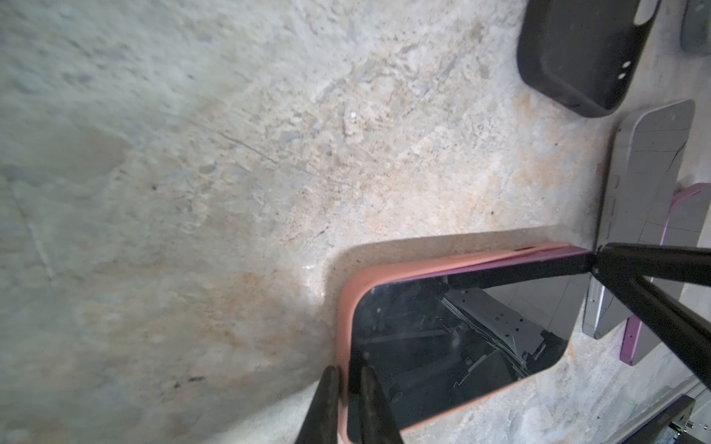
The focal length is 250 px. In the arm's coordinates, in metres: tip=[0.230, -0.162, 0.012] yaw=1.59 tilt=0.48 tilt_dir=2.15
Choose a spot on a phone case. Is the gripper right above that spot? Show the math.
Phone case: pixel (345, 308)
Spot straight below the gripper: (340, 380)
Offset right in the image ≈ 0.002 m
Offset up in the image ≈ 0.028 m
Image right, in the arm's axes = (cos(yaw), sin(yaw)) = (cos(1.59), sin(1.59)) = (-0.019, 1.000)
Image up, in the arm's axes = (-sin(yaw), cos(yaw)) = (-1.000, -0.019)
Move = offset right · image right + offset up · image up = 0.002 · (-0.019, 1.000) + 0.028 · (-1.000, -0.019) = (-0.028, 0.001) m
New position = tip + move = (0.230, -0.162) + (-0.028, 0.001) = (0.202, -0.161) m
Length of the move = √((-0.028)² + 0.001²) = 0.028 m
Lined up (within 0.02 m)? 0.028 ≥ 0.02, so no
